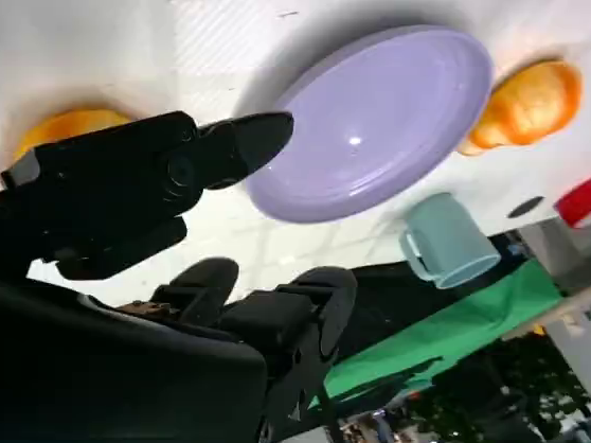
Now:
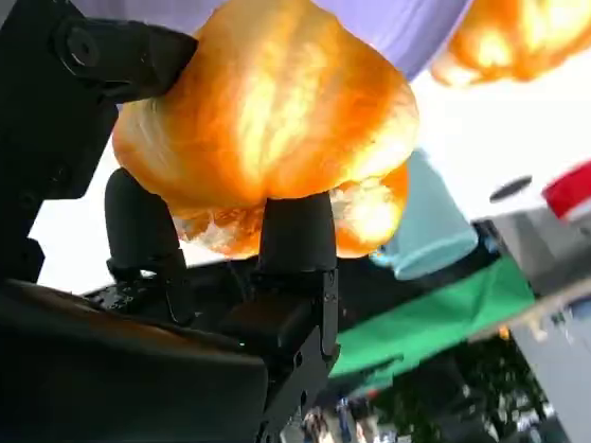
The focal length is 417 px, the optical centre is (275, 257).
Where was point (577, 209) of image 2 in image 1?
[587, 219]
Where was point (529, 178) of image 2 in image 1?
[541, 197]
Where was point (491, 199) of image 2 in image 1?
[510, 217]
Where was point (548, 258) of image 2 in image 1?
[575, 255]
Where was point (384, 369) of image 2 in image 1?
[423, 371]
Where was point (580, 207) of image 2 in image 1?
[589, 217]
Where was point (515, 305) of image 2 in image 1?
[544, 304]
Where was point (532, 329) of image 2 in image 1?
[566, 324]
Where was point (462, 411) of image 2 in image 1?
[503, 411]
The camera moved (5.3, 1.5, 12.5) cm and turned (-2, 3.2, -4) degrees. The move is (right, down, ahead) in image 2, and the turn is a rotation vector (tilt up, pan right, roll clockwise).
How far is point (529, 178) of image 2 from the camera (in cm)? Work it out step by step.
In image 1: (541, 197)
Lens distortion: small
Without the rotation = (541, 197) rotated by (2, -3.2, 4) degrees = (514, 202)
Disparity in y = 202 - 178 = 24 px
Pixels from centre = 202 - 257 = -55 px
Depth = (focal length * move down - pixels from centre * move ahead) / disparity = (417 * 1.5 - (-55) * 12.5) / 24 = (625.5 - (-687.5)) / 24 = 1313 / 24 = 54.7 cm
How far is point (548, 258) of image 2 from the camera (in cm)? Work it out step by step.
In image 1: (575, 255)
Lens distortion: small
Without the rotation = (575, 255) rotated by (2, -3.2, 4) degrees = (541, 260)
Disparity in x = 541 - 548 = -7 px, too small to triangulate
Depth by eye ~ 203.7 cm
